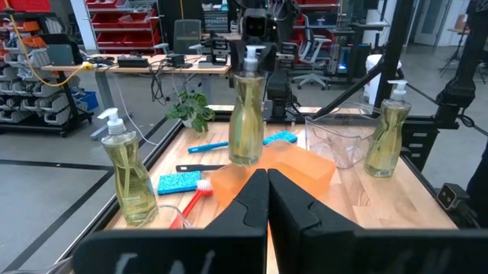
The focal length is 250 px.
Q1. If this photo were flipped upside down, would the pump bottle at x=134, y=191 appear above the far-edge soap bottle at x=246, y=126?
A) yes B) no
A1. A) yes

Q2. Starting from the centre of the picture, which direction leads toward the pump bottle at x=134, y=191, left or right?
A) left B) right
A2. A) left

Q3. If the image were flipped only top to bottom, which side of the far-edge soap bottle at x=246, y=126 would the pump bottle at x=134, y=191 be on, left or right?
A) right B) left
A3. B) left

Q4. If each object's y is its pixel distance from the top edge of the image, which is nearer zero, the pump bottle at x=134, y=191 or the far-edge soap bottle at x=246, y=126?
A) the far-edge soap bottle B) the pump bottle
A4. A) the far-edge soap bottle

